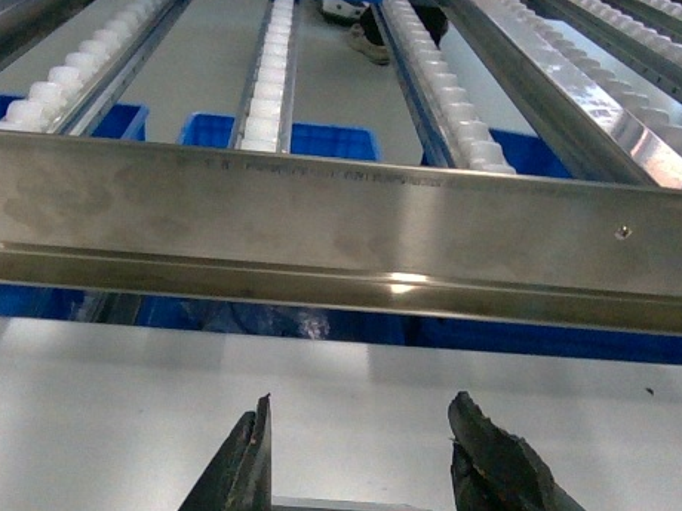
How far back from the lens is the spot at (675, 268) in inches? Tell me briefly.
Looks like 13.5 inches.
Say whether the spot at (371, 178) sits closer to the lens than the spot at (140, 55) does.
Yep
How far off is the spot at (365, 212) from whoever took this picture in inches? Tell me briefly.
I'd estimate 12.4 inches.
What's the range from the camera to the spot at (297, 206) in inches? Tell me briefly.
Its depth is about 12.2 inches.
